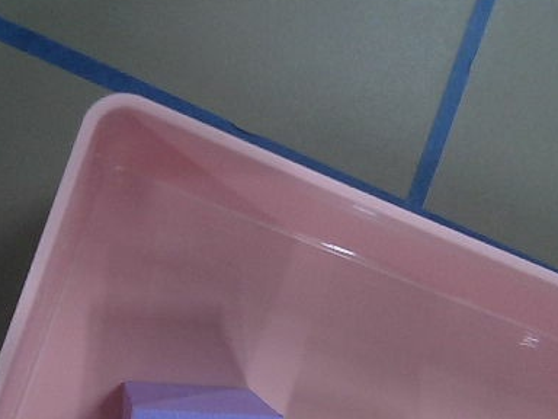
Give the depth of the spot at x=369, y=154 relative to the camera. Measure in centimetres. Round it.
36
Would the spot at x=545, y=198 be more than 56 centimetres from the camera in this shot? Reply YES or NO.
NO.
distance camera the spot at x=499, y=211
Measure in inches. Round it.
15
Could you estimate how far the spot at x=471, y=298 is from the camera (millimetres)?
354
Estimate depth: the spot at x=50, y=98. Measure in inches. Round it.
12
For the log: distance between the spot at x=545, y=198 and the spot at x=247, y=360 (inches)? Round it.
8
